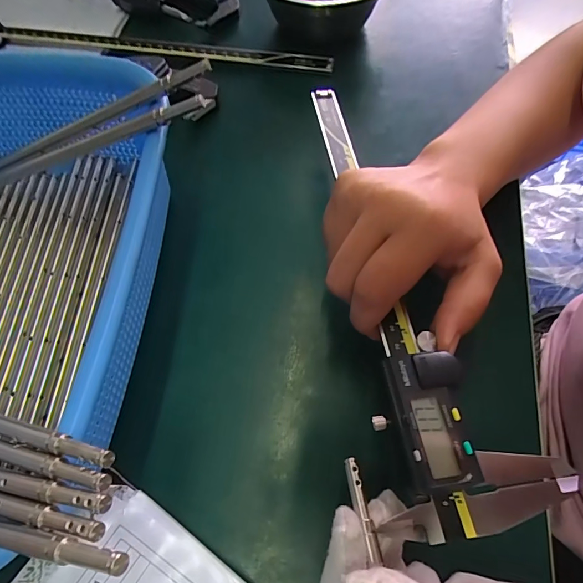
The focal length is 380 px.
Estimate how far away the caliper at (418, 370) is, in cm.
20.6
